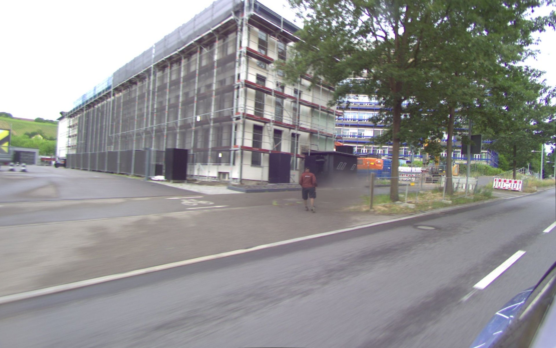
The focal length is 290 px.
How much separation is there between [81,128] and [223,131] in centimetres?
4367

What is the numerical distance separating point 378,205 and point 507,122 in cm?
1226

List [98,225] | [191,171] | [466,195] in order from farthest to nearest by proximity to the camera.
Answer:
[191,171] → [466,195] → [98,225]

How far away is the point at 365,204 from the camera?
10.4 m

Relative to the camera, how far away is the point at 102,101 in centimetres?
4532

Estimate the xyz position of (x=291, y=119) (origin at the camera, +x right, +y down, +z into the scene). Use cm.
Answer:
(122, -343, 2011)

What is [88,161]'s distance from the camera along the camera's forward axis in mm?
31784

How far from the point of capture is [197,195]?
1164 cm

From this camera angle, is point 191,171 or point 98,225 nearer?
point 98,225

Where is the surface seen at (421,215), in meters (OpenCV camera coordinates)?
(5.23, 1.52, 10.19)

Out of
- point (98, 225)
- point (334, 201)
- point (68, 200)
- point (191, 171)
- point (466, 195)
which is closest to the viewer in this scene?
point (98, 225)

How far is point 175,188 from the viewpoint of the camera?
13.8 metres

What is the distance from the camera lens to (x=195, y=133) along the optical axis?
21.8m

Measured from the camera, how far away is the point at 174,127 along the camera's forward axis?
2434cm

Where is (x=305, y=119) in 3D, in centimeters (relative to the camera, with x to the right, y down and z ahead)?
(252, -403, 2343)

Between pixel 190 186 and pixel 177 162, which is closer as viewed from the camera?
pixel 190 186

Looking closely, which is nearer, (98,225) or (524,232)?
(98,225)

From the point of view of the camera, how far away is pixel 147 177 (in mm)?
18666

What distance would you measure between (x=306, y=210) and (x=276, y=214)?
1.31 metres

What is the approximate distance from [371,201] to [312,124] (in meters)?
12.5

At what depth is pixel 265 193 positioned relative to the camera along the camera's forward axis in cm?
1347

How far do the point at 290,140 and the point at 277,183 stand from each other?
19.1 feet

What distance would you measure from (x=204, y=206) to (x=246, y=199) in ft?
7.28
